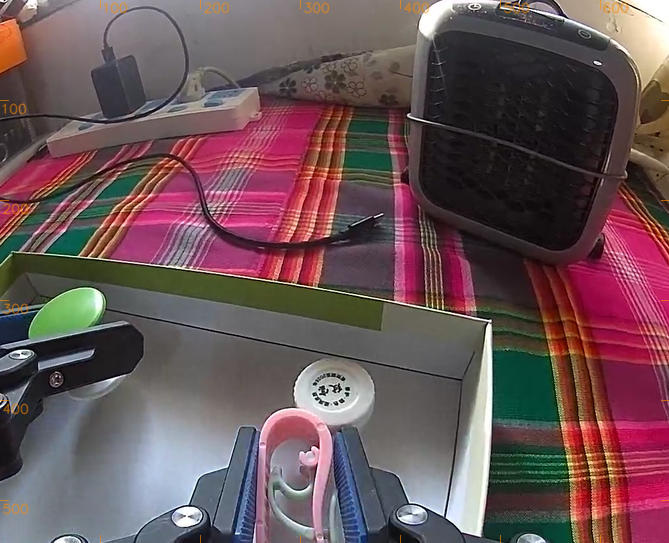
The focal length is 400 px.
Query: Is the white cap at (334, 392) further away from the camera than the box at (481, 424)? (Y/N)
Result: Y
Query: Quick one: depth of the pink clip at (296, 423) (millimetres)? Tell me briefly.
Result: Close to 113 mm.
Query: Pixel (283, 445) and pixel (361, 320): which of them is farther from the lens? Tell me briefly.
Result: Pixel (361, 320) lies farther out.
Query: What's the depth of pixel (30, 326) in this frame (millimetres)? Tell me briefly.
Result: Close to 119 mm.
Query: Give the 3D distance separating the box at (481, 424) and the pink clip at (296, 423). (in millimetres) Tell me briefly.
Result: 55 mm
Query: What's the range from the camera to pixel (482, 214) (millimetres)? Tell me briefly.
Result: Approximately 204 mm.
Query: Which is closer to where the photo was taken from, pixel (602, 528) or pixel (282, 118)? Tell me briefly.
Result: Pixel (602, 528), it seems.
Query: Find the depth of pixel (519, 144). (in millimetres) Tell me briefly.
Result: 173 mm, roughly.
